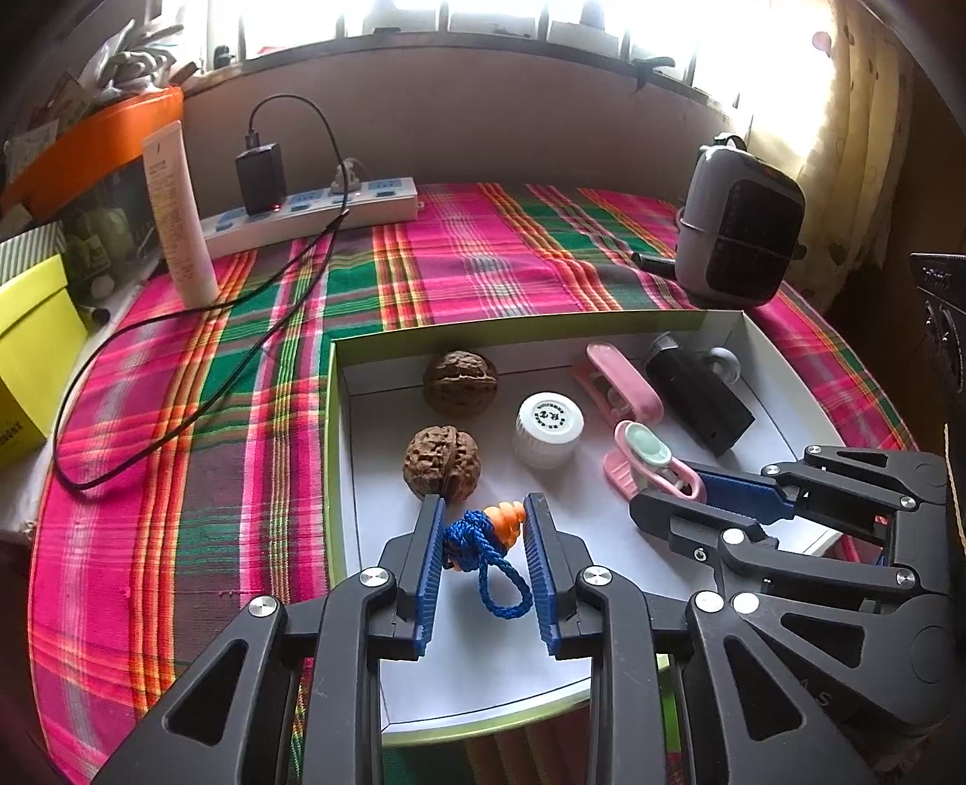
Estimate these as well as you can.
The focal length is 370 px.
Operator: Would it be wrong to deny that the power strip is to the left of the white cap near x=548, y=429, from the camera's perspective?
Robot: Yes.
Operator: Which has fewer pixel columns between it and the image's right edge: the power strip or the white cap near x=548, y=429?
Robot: The white cap.
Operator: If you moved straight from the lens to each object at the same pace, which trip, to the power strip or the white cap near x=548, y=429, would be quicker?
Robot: The white cap.
